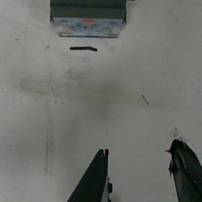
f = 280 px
Distance from camera to the surface at (198, 49): does it exceed 90 mm?
A. No B. Yes
B.

Estimate the camera's range to the surface at (188, 170).
A. 85 mm B. 181 mm
A.

What distance separates the surface at (157, 31) from the camera?
A. 150 mm B. 49 mm C. 85 mm D. 28 mm
A.

